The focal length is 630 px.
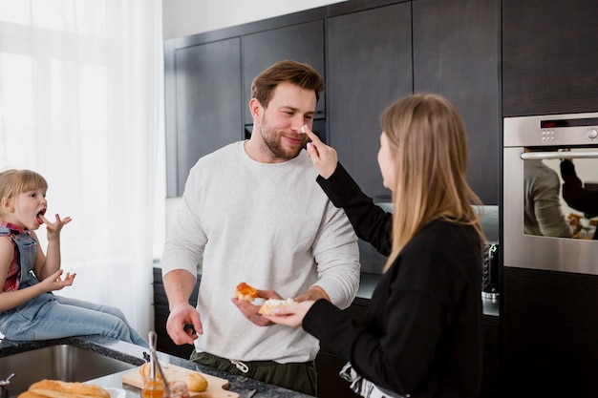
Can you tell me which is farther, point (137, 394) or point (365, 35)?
point (365, 35)

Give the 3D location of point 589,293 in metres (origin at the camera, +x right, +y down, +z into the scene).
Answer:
(1.11, 0.36, 2.39)

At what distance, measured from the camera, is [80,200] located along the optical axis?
147 inches

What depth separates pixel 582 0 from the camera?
2.36 meters

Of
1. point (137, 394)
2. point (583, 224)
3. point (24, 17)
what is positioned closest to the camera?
point (137, 394)

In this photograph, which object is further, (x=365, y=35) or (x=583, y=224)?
(x=365, y=35)

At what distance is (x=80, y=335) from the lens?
84.9 inches

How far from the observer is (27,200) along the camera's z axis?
2.38m

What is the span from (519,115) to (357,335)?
61.6 inches

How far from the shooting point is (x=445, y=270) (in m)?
1.24

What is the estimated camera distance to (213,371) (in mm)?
1698

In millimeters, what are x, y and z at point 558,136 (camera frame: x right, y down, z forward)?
(1003, -244, 2432)

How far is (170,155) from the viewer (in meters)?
4.22

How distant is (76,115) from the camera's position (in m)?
3.67

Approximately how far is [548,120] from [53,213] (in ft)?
8.72

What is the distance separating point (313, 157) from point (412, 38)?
1483mm

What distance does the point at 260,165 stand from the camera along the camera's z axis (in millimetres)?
1969

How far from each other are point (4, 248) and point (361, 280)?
1901 millimetres

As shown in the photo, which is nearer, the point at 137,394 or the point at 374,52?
the point at 137,394

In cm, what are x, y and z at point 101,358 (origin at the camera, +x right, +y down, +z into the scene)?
(-61, 49, 195)

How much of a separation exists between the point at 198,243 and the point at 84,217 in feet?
6.45

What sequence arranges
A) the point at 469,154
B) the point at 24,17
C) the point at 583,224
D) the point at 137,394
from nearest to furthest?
1. the point at 137,394
2. the point at 583,224
3. the point at 469,154
4. the point at 24,17

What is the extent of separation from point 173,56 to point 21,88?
1074mm
